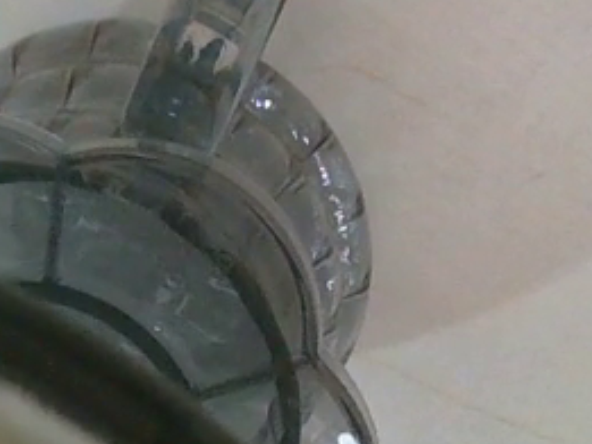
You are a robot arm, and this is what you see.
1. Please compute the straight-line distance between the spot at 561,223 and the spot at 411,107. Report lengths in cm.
Approximately 4.7 centimetres.
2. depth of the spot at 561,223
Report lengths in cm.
Depth: 22.3 centimetres.
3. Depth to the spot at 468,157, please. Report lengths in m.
Around 0.218 metres.
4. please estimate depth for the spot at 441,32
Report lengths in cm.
The camera is 21.1 centimetres from the spot at 441,32.
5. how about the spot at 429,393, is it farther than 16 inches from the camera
No.
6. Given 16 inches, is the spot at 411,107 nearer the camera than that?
Yes.
